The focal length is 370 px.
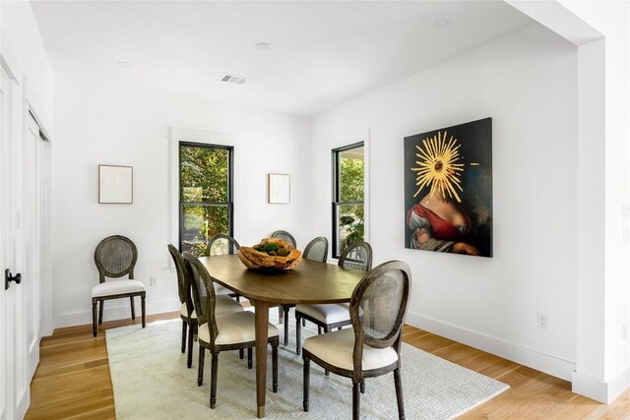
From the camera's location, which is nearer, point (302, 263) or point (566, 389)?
point (566, 389)

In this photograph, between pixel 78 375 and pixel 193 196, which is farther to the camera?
pixel 193 196

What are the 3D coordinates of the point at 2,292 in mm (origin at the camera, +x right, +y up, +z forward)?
(-1621, -429, 1905)

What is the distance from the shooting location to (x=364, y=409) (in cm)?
229

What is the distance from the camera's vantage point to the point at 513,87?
3.09 metres

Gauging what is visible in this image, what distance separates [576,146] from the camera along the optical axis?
2689 mm

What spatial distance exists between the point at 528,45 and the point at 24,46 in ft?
12.2

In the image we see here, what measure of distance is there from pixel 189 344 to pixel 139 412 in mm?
675

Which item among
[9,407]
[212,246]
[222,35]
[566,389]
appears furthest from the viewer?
[212,246]

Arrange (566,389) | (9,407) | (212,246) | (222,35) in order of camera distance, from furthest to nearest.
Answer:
(212,246) > (222,35) > (566,389) > (9,407)

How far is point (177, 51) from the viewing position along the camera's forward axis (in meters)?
3.38

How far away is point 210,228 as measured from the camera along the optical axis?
196 inches

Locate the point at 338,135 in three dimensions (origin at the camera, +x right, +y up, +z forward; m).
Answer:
(0.33, 1.06, 5.23)

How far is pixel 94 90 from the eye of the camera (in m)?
4.18

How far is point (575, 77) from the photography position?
2699 millimetres

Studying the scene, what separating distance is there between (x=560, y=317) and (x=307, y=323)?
7.68ft

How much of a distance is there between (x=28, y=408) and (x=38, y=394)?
0.62ft

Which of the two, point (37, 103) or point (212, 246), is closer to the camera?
point (37, 103)

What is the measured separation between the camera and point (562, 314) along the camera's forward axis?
279 centimetres

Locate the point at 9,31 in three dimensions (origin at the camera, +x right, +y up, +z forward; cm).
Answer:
(-172, 100, 206)

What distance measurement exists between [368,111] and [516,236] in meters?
2.40

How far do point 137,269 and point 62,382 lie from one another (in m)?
1.81

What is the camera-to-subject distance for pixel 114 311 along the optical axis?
4.24 metres
